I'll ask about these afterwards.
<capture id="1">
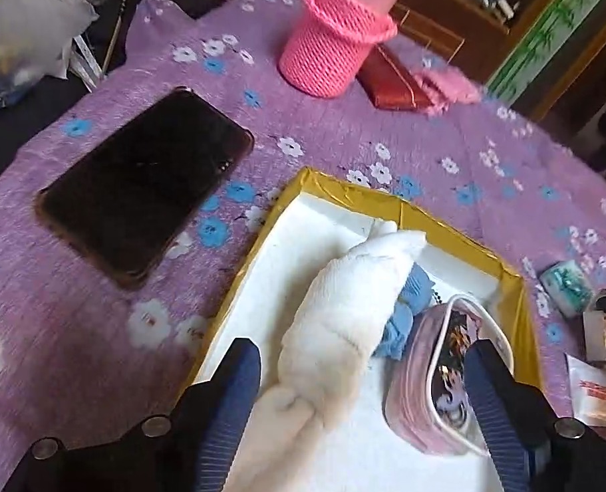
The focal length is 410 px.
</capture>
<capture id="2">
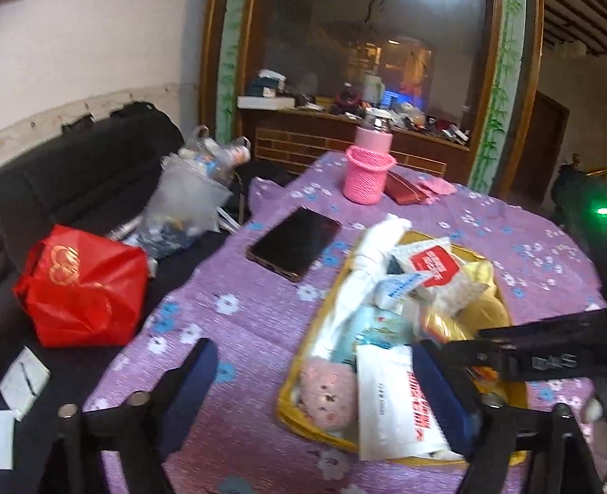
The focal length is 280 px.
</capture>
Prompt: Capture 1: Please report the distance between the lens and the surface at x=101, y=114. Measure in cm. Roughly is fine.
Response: 25 cm

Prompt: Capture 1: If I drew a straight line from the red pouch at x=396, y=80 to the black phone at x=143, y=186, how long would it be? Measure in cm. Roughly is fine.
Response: 34 cm

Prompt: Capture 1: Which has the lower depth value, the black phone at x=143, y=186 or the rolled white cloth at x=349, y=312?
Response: the rolled white cloth

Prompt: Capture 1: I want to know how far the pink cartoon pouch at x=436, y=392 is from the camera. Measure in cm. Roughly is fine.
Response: 20 cm

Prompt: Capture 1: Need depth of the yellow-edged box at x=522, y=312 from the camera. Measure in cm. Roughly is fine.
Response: 26 cm

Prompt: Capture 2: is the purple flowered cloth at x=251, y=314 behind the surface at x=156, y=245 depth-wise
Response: no

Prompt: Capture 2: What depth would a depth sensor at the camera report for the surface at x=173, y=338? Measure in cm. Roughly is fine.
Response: 22 cm

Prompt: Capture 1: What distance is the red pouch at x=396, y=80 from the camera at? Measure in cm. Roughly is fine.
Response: 45 cm

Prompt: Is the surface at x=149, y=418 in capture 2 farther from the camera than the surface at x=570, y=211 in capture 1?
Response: no

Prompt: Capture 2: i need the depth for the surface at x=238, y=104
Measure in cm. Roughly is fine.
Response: 128 cm

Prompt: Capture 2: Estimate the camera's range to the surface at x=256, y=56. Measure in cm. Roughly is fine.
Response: 125 cm

